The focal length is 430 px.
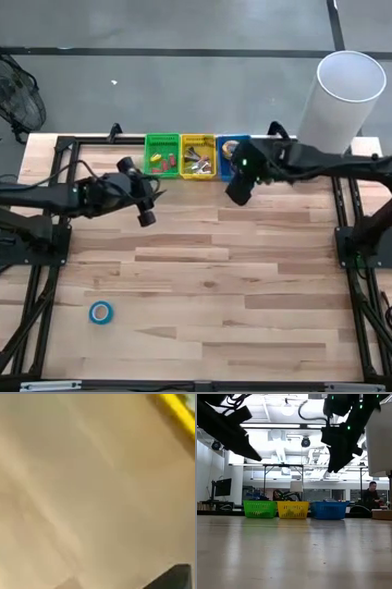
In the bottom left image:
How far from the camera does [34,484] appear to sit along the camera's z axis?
274 mm

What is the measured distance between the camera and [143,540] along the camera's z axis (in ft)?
0.84

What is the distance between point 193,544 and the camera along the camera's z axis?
250 mm

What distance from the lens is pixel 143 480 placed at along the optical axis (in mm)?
264

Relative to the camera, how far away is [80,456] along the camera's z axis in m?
0.27

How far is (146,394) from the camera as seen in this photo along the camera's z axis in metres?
0.28

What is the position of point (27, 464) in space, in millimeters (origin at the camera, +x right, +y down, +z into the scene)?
(-39, -16, 277)

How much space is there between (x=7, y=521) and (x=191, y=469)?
11.0cm

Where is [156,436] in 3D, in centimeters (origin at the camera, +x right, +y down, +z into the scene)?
(3.7, -3.4, 27.0)

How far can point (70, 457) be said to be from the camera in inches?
10.81

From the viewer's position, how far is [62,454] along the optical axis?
276mm

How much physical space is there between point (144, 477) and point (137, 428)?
3.2cm

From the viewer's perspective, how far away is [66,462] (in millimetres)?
274

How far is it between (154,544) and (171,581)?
0.537ft

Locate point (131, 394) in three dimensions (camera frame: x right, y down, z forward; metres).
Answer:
(0.022, -0.061, 0.280)

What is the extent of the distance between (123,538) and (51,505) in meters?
0.05

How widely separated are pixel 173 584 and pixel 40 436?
0.667 ft
